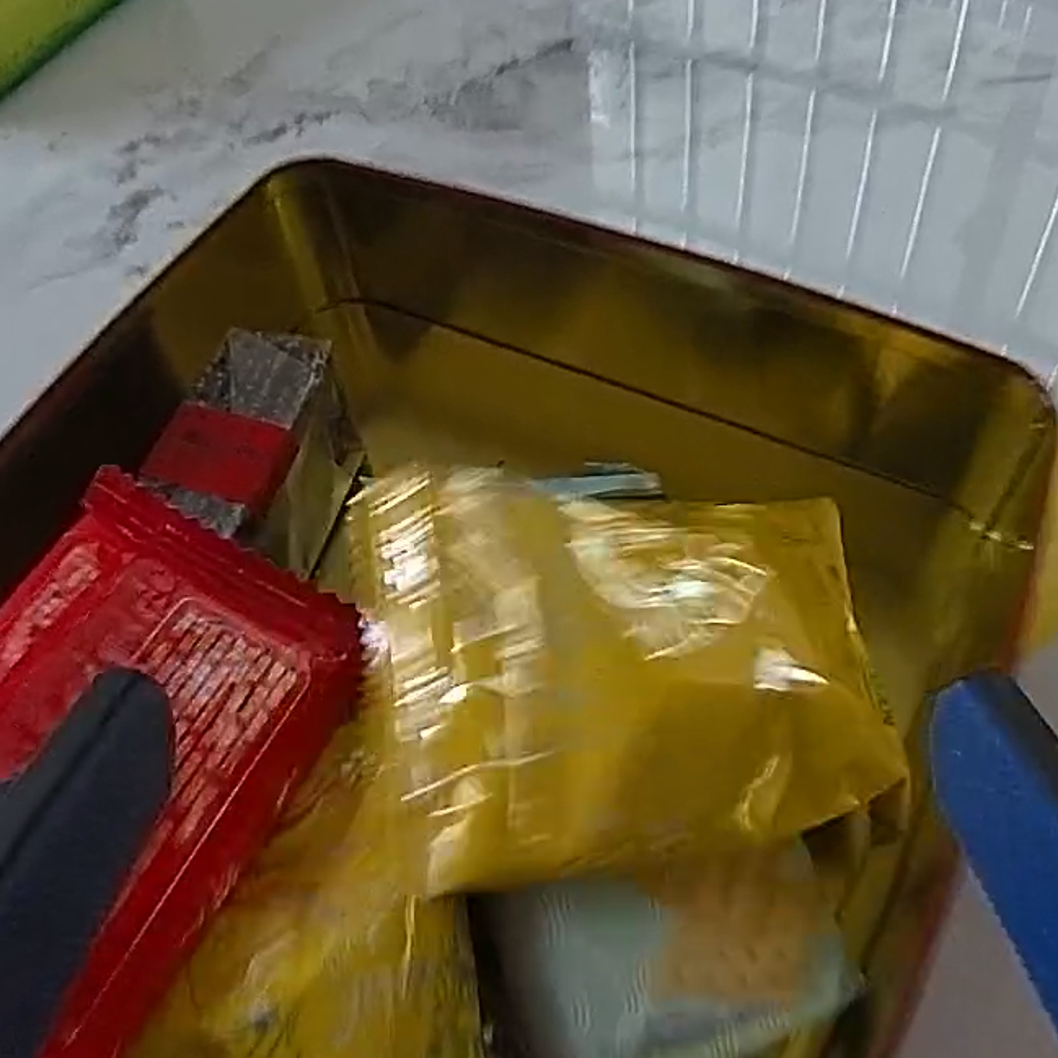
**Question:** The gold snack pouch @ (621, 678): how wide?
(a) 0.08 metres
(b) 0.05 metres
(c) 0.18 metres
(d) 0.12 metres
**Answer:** a

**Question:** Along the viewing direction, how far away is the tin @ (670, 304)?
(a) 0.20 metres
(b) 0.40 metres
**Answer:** a

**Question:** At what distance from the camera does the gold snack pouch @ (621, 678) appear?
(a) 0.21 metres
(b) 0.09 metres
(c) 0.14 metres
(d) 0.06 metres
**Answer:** c

